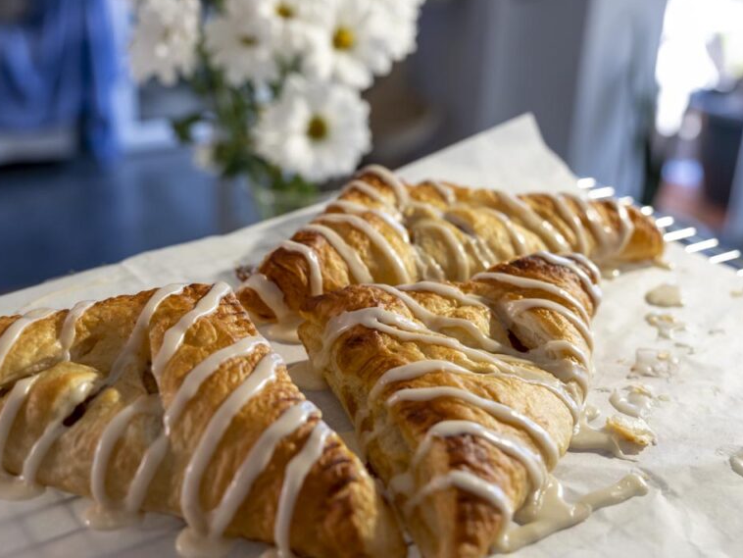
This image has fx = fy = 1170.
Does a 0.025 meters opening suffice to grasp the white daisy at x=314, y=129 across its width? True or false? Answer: false
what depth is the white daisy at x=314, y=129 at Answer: 60.0 centimeters, roughly.
